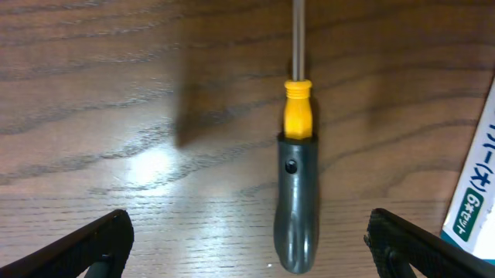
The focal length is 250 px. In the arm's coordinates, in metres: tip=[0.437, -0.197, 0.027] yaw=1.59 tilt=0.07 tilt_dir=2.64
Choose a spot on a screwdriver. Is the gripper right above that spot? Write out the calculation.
Screwdriver: at (296, 215)
Where the gripper would land: (242, 180)
Offset right in the picture ≈ 0.024 m
Offset up in the picture ≈ -0.007 m
Picture right, in the arm's axes = (cos(yaw), sin(yaw)) = (cos(1.59), sin(1.59)) = (-0.019, 1.000)
Picture up, in the arm's axes = (-sin(yaw), cos(yaw)) = (-1.000, -0.019)
Move = offset right · picture right + offset up · picture up = 0.024 · (-0.019, 1.000) + (-0.007) · (-1.000, -0.019) = (0.007, 0.024) m
Target = tip + move = (0.437, -0.197) + (0.007, 0.024) = (0.444, -0.173) m
Length of the move = √(0.007² + 0.024²) = 0.025 m
Lined up (within 0.02 m)? 0.025 ≥ 0.02, so no
